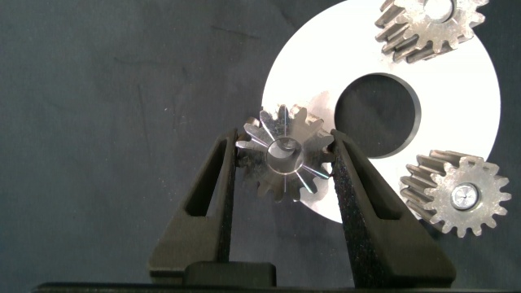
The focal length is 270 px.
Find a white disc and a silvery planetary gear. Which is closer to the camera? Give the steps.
White disc: pixel (331, 54), depth: about 15.6 cm
Silvery planetary gear: pixel (285, 154), depth: about 11.4 cm
Comparison: 11.4 < 15.6
Closer: silvery planetary gear
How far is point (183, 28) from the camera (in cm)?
16.5
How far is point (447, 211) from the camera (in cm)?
13.6
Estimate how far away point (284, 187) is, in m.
0.118
